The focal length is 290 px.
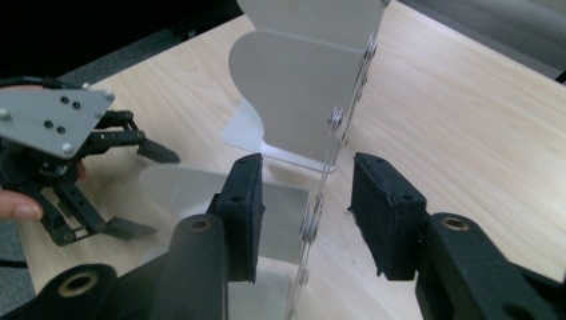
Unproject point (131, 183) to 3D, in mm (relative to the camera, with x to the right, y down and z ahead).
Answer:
(-161, 25, 309)

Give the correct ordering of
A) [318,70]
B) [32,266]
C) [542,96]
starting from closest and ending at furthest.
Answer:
1. [318,70]
2. [32,266]
3. [542,96]

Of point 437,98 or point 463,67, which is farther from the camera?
point 463,67

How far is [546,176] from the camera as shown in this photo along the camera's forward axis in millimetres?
300

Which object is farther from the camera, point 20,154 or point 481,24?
point 481,24

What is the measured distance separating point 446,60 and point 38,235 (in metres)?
0.526

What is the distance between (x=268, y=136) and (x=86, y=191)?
20.2 cm

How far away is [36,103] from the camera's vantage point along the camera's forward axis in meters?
0.187

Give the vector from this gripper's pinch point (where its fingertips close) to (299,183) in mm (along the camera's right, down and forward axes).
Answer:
(9, 18, 189)

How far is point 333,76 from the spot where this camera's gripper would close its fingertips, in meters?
0.116

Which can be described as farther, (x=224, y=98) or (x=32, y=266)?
(x=224, y=98)

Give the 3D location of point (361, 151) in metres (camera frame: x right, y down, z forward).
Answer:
(0.087, -0.009, 0.321)

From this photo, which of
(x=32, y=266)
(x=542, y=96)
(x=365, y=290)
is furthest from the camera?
(x=542, y=96)

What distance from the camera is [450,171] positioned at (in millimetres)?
305

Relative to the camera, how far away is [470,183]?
0.298m

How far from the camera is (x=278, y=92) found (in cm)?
23.8

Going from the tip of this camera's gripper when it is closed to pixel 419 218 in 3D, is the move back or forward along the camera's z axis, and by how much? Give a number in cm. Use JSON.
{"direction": "back", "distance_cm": 3.9}

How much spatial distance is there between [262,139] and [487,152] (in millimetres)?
250

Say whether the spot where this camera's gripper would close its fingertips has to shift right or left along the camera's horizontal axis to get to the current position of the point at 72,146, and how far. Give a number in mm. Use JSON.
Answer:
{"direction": "left", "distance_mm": 151}

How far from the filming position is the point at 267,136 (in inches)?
11.95

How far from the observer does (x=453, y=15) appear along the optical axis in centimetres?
157.2

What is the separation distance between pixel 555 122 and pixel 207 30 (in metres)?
1.417

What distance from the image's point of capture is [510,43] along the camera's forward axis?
1439mm

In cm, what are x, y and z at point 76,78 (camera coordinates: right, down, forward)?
(-93.5, -37.2, 130.9)

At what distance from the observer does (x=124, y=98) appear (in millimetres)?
378

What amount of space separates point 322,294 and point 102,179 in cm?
25.6

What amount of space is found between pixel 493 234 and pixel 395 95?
0.188m
